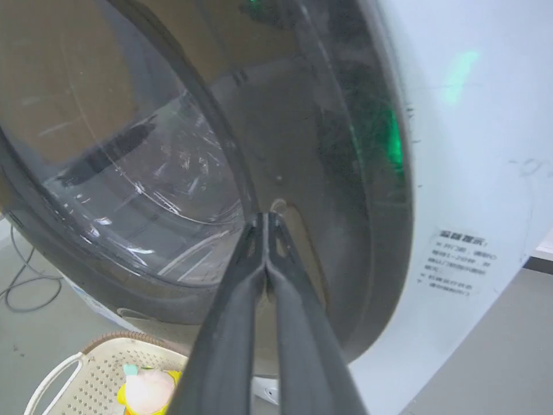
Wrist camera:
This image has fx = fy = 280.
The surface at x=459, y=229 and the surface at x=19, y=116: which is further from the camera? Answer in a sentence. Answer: Depth comparison of the surface at x=459, y=229 and the surface at x=19, y=116: the farther is the surface at x=19, y=116.
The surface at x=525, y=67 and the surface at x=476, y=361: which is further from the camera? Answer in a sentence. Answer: Depth comparison of the surface at x=525, y=67 and the surface at x=476, y=361: the farther is the surface at x=476, y=361.
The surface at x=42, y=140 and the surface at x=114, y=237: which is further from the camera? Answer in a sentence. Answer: Depth comparison of the surface at x=42, y=140 and the surface at x=114, y=237: the farther is the surface at x=114, y=237.
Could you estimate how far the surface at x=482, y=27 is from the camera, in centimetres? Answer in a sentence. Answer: The camera is separated from the surface at x=482, y=27 by 10.2 centimetres.
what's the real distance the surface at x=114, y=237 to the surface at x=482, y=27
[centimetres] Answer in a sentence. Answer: From the surface at x=114, y=237 to the surface at x=482, y=27 it is 40.2 centimetres.
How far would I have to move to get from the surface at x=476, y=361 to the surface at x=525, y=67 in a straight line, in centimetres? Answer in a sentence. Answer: The 3D distance between the surface at x=476, y=361 and the surface at x=525, y=67 comes to 65.7 centimetres.
